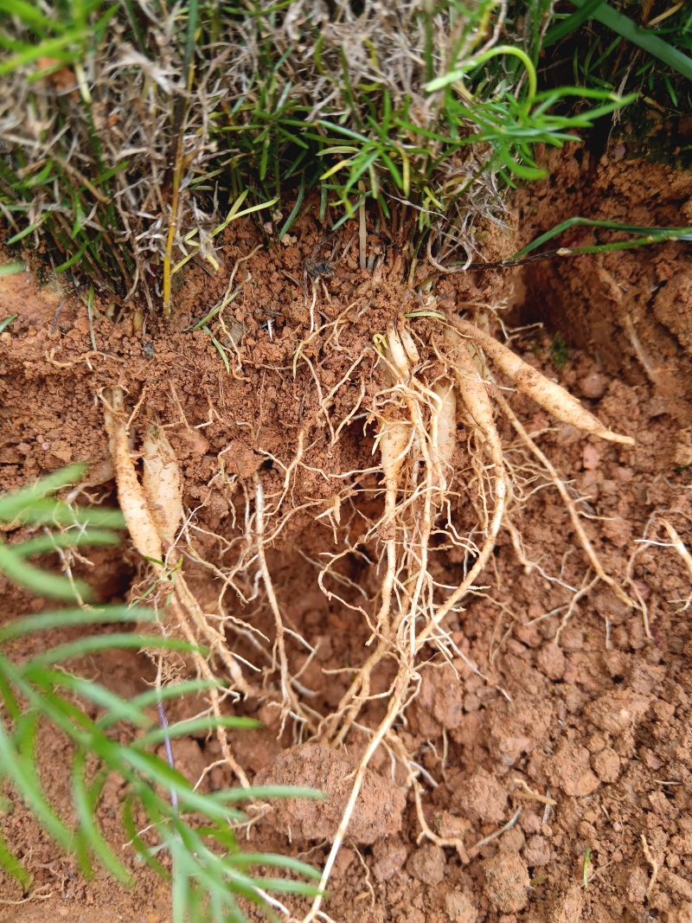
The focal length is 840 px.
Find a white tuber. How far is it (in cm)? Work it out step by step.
Position in the image: (539, 386)
Endpoints: (452, 319), (631, 445)
Size in the image = sqrt((631 - 452)^2 + (445 - 319)^2) = 219 px
Actual size: about 6.2 cm
Depth = focal length * actual size / size in the image = 840 * 6.2 / 219 = 23.8 cm
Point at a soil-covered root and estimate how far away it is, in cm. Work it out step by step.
Position in the image: (160, 534)
Endpoints: (112, 389), (248, 785)
Size in the image = sqrt((248 - 112)^2 + (785 - 389)^2) = 419 px
Actual size: about 11.5 cm
Depth = focal length * actual size / size in the image = 840 * 11.5 / 419 = 23.1 cm
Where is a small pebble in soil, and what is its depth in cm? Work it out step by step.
Position in the image: (507, 882)
Endpoints: (499, 854), (514, 912)
Size in the image = sqrt((514 - 499)^2 + (912 - 854)^2) = 60 px
Actual size: about 1.6 cm
Depth = focal length * actual size / size in the image = 840 * 1.6 / 60 = 22.4 cm
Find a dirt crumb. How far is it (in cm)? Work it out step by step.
Position in the image: (337, 791)
Endpoints: (260, 771), (400, 821)
Size in the image = sqrt((400 - 260)^2 + (821 - 771)^2) = 149 px
Actual size: about 4.0 cm
Depth = focal length * actual size / size in the image = 840 * 4.0 / 149 = 22.6 cm
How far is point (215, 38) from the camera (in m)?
0.182
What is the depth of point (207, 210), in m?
0.210
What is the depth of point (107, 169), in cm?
18.8
